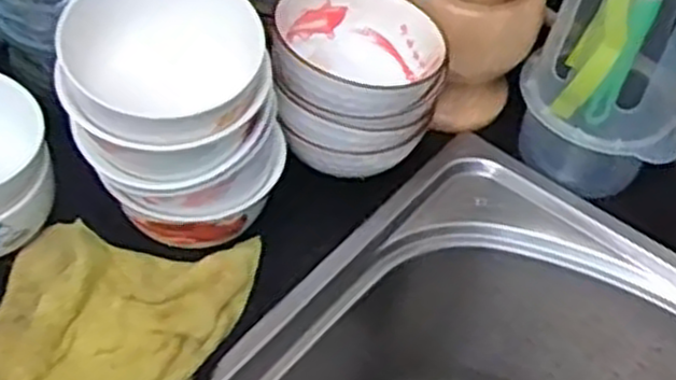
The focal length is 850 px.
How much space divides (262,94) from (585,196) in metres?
0.279

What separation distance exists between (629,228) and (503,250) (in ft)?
0.327

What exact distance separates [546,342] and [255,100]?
0.309m

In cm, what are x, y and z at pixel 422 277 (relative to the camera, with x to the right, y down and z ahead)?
(5.8, 6.0, 58.4)

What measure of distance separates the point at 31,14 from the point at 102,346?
0.210 metres

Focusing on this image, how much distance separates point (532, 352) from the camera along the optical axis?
0.641 meters

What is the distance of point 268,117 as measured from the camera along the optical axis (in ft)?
1.579

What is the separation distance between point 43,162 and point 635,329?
16.20 inches

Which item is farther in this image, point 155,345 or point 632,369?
point 632,369

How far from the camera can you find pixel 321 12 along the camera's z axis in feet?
1.884

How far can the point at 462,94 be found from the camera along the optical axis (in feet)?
2.112

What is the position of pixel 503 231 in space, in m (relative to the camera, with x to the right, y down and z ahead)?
(0.116, 0.030, 0.597)

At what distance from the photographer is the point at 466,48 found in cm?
57.1

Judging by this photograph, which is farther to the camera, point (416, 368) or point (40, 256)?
point (416, 368)

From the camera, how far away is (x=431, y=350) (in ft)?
2.079

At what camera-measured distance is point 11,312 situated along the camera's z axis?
1.636ft

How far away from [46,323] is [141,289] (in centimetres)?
5.7

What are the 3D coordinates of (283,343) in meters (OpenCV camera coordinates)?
(-0.033, 0.093, 0.510)

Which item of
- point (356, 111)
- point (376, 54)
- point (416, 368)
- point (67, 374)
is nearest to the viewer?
point (67, 374)

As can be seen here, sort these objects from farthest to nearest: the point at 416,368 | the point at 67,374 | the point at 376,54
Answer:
the point at 416,368 > the point at 376,54 > the point at 67,374

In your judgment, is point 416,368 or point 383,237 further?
point 416,368

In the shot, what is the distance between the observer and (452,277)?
0.594 metres

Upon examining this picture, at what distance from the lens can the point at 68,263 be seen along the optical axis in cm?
51.6
